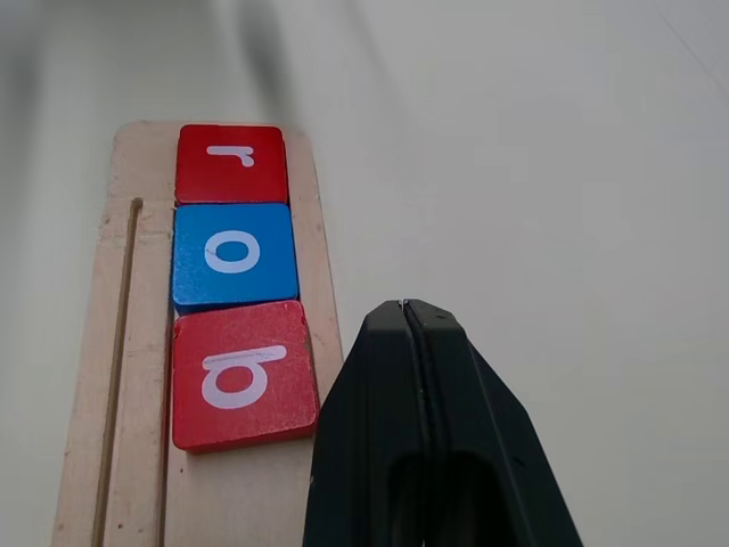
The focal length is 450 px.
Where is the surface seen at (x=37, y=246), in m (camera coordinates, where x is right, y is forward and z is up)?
(-0.090, 0.125, 0.007)

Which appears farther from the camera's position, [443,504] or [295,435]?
[295,435]

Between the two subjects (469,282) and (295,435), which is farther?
(469,282)

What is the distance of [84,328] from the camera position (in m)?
0.111

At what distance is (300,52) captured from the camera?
0.609ft

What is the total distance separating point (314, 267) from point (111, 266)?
5.4cm

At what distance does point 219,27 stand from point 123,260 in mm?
119

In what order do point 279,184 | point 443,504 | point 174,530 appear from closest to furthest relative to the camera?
point 443,504
point 174,530
point 279,184

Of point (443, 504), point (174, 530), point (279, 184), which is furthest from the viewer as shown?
point (279, 184)

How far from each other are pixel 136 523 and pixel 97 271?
0.210ft

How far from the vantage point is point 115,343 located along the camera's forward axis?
0.355 feet

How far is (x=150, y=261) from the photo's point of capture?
12.0 centimetres

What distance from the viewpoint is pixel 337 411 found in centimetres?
6.7

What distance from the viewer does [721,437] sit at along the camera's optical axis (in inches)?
5.30

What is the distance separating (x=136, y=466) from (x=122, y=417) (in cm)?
1.1

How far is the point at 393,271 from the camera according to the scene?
14.0 centimetres

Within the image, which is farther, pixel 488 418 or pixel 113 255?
pixel 113 255

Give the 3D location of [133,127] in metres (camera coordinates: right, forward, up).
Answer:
(-0.073, 0.145, 0.048)

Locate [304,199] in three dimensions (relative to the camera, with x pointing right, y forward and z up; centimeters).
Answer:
(-1.6, 13.9, 2.3)

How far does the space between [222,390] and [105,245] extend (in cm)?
5.7

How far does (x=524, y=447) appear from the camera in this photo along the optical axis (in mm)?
62

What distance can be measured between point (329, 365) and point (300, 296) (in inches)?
0.76

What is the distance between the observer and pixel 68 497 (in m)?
0.092
